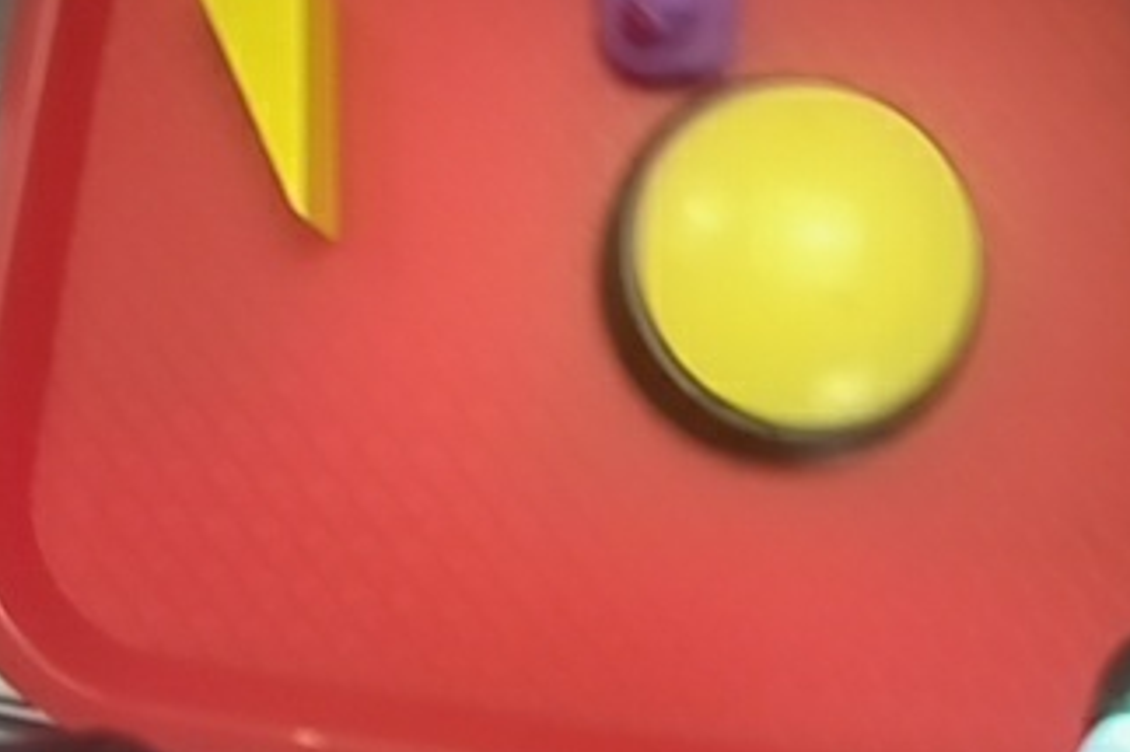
Prompt: Let me know whether the yellow button exceeds 51 mm in width. Yes or no?
Response: Yes.

Prompt: Along the viewing direction, how far away is the wedge?
Response: Around 241 mm.

Prompt: Give the 3D distance separating the yellow button seen at (799, 253) and the wedge seen at (281, 68).
Response: Around 116 mm.

Prompt: Tell me the distance between the camera and the yellow button.
Response: Around 242 mm.

